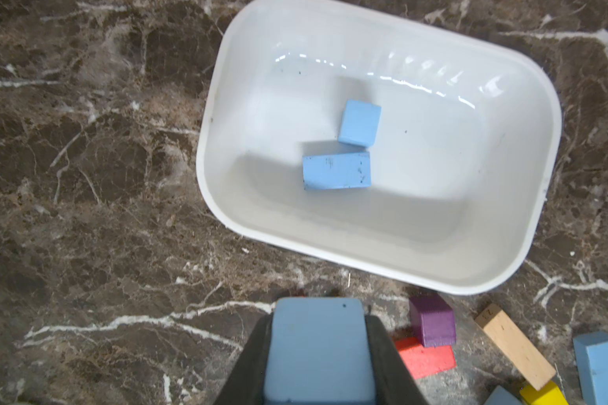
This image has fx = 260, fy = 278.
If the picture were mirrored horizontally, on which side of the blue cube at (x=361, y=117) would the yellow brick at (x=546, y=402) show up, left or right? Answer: left
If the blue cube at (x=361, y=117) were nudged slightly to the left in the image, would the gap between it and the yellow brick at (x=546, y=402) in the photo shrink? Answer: no
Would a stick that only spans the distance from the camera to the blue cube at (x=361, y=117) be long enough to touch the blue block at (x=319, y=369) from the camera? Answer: yes
